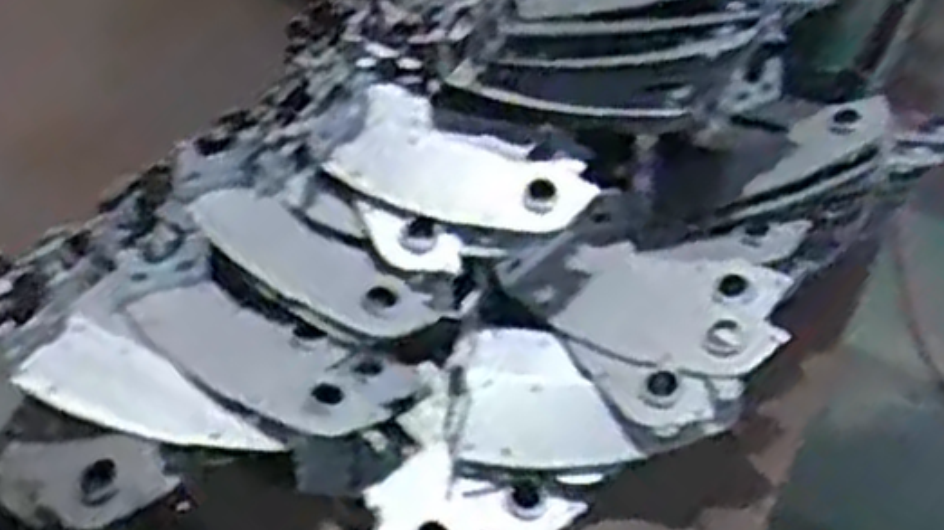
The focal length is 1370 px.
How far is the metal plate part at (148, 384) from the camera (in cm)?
77.7
